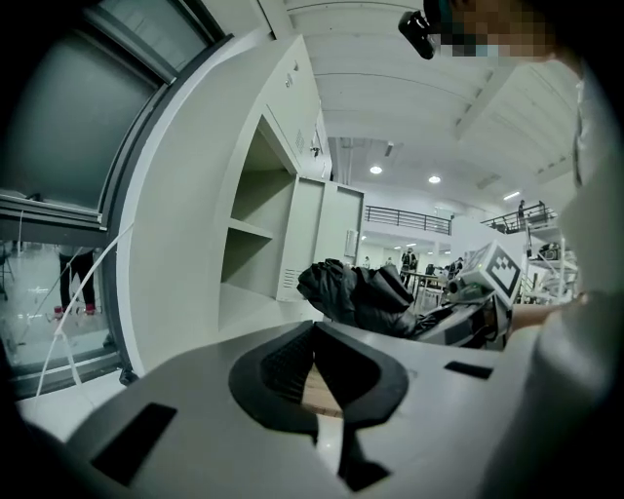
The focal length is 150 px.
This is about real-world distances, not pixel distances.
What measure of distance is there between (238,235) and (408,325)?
55.2 cm

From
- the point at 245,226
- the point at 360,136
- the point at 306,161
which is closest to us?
the point at 245,226

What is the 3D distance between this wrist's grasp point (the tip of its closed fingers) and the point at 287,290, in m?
0.375

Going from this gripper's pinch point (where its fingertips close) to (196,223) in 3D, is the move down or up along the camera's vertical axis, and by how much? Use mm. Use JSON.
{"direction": "up", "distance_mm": 91}

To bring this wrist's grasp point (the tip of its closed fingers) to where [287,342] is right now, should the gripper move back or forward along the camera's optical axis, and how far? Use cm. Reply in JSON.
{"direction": "back", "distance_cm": 3.6}

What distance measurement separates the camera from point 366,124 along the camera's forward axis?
1.450m

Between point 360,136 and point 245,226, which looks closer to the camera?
point 245,226

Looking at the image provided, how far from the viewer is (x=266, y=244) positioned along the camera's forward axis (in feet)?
1.582

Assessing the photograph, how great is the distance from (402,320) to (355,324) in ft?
0.198

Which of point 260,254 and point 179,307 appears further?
point 260,254

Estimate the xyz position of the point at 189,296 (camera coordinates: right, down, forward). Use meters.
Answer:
(-0.185, 0.072, 0.179)

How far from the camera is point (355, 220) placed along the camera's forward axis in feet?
1.644

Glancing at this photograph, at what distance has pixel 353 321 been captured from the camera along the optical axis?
7.01 inches

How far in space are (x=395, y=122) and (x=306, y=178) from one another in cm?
191.4

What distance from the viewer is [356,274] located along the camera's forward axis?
0.663 feet

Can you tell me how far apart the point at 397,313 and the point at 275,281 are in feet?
1.258

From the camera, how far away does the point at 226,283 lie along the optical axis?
20.24 inches

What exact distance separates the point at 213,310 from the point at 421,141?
237.2 centimetres

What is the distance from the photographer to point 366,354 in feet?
0.187

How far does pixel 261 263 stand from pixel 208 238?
12.15 inches

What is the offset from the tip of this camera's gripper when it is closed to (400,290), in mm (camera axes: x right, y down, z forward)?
(107, 1, 62)

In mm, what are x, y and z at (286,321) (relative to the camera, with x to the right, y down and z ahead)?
(-105, 289, 551)

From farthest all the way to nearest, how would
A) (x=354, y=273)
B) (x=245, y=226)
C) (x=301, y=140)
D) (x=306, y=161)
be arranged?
(x=306, y=161)
(x=301, y=140)
(x=245, y=226)
(x=354, y=273)

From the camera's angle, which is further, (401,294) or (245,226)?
(245,226)

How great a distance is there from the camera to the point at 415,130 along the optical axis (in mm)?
1288

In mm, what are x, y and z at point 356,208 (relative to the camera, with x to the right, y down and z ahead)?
(156, -147, 501)

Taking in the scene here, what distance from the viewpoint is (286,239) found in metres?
0.454
